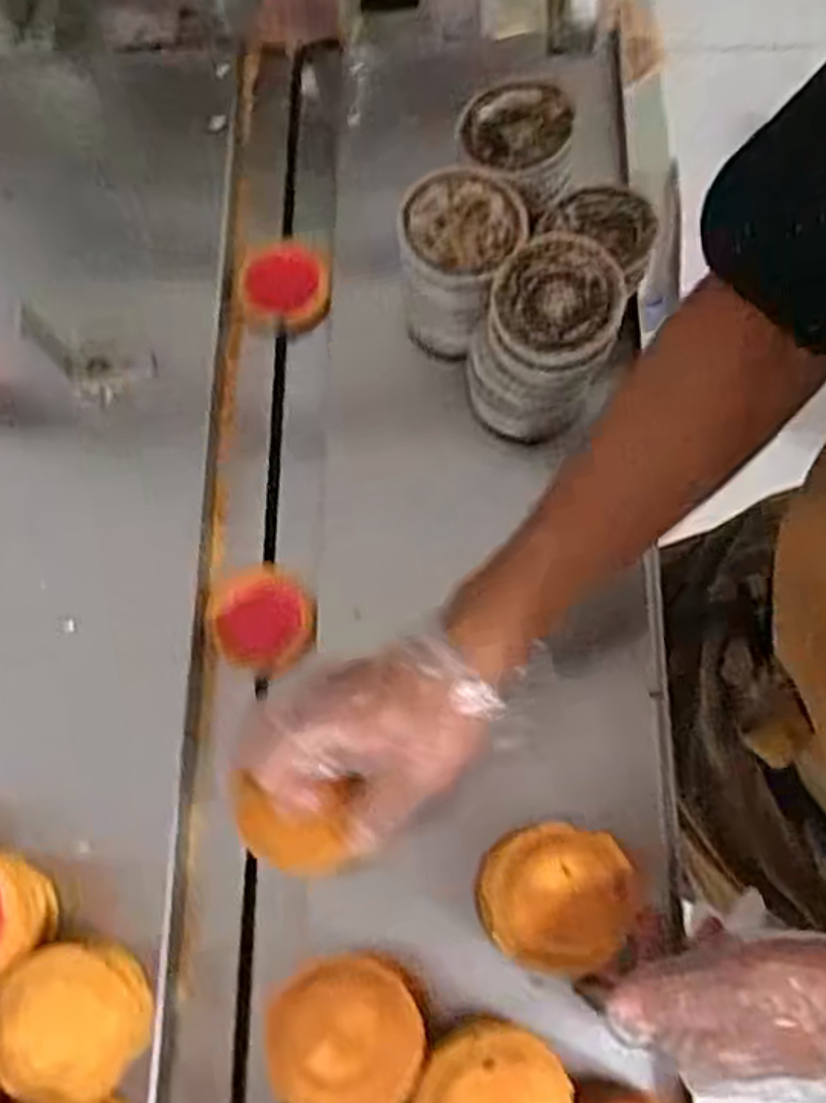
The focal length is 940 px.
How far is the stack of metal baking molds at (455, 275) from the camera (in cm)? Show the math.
Opposite edges: (460, 164), (460, 360)
True size ≈ 12.4 cm
Size in pixels = 360 − 164 = 196 px
Depth = focal length × true size ÷ size in pixels = 940 × 12.4 ÷ 196 = 59.5 cm
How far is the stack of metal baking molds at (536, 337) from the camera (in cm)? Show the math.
Opposite edges: (584, 235), (508, 441)
True size ≈ 13.6 cm
Size in pixels = √((584 − 508)² + (441 − 235)²) = 220 px
Depth = focal length × true size ÷ size in pixels = 940 × 13.6 ÷ 220 = 58.1 cm
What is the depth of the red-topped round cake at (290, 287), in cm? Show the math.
Opposite edges: (237, 287), (331, 287)
True size ≈ 6.8 cm
Size in pixels = 331 − 237 = 94 px
Depth = focal length × true size ÷ size in pixels = 940 × 6.8 ÷ 94 = 68.0 cm
